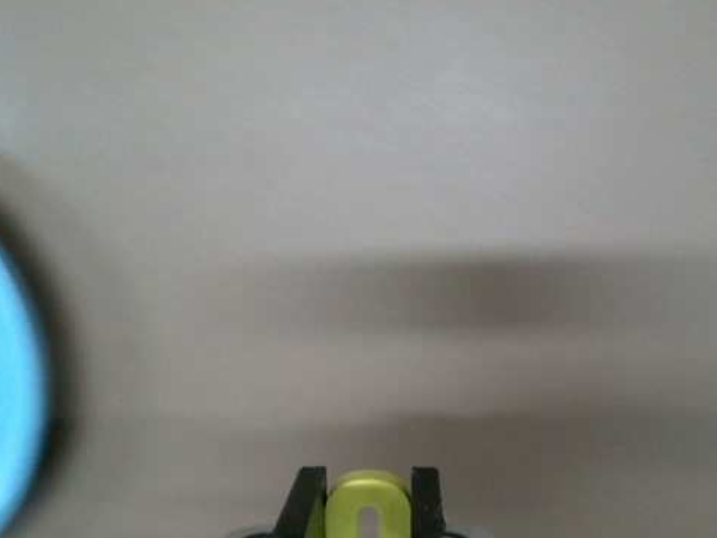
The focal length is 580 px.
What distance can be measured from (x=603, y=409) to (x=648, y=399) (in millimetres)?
18

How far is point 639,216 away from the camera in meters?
0.21

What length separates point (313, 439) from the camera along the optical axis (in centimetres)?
24.4

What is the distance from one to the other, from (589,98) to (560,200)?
0.04m

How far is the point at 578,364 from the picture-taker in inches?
8.78

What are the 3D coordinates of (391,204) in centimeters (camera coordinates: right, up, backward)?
(1.3, 2.5, -22.7)

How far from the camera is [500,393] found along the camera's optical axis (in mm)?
229

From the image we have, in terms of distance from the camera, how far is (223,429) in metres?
0.25

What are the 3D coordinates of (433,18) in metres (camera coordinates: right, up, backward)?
(0.028, 0.093, -0.216)

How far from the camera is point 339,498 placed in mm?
149

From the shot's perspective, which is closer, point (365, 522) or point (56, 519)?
point (365, 522)

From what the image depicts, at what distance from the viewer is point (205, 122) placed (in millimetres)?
235

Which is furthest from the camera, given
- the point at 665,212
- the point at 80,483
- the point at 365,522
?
the point at 80,483

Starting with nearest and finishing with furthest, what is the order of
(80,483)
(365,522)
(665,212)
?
(665,212)
(365,522)
(80,483)

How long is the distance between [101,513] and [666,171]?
27.7cm

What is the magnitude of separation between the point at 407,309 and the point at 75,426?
0.508ft

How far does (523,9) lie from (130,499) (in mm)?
259

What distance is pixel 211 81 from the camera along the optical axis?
9.16 inches

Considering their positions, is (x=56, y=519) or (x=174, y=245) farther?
(x=56, y=519)

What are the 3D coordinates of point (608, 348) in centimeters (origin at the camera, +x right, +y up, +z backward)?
(9.8, -3.1, -22.0)

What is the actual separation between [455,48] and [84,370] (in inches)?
7.98

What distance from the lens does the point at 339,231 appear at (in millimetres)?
232

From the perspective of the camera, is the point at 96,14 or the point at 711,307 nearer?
the point at 711,307
